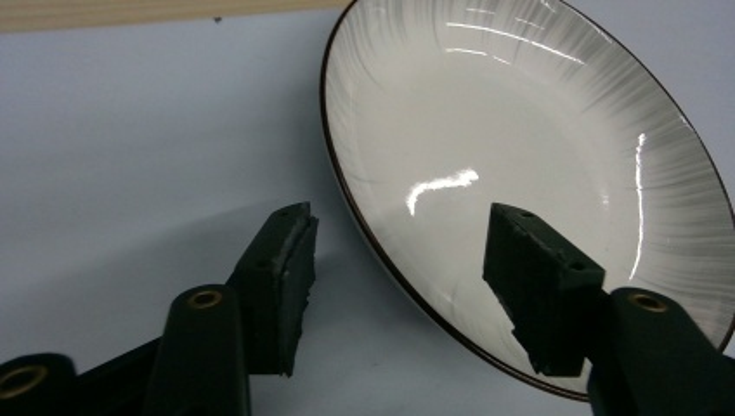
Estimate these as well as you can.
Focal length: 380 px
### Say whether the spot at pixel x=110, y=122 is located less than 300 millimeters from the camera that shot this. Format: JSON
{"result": true}

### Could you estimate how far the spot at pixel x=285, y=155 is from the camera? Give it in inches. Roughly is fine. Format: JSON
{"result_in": 6}

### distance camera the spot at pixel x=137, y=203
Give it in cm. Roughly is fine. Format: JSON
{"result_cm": 12}

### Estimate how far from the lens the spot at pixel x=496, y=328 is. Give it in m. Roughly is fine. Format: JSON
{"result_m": 0.14}

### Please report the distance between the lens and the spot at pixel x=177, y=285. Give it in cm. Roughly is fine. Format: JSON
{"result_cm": 11}

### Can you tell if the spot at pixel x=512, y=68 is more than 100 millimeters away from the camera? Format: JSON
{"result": true}

